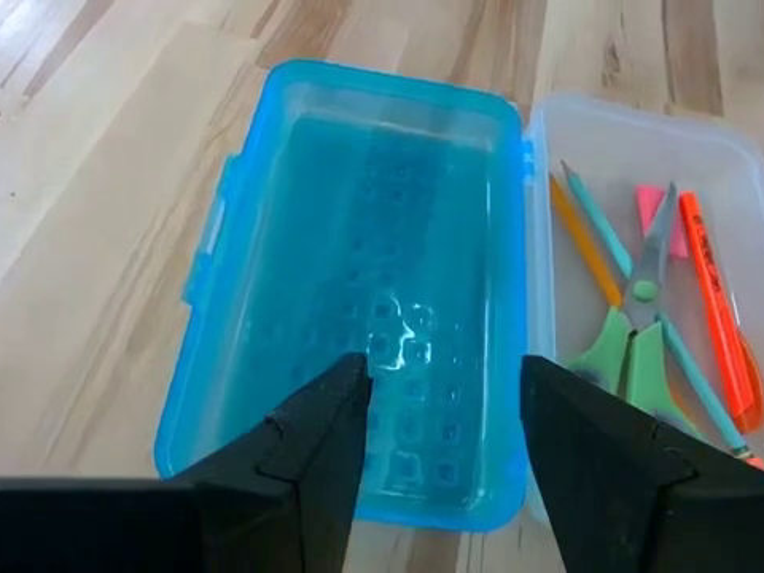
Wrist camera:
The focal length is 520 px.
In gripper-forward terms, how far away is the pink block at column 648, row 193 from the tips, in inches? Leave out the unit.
8.1
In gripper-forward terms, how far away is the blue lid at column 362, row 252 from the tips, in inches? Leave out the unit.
6.1
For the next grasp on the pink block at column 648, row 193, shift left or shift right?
right
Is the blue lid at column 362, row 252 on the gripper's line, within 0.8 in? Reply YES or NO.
NO.
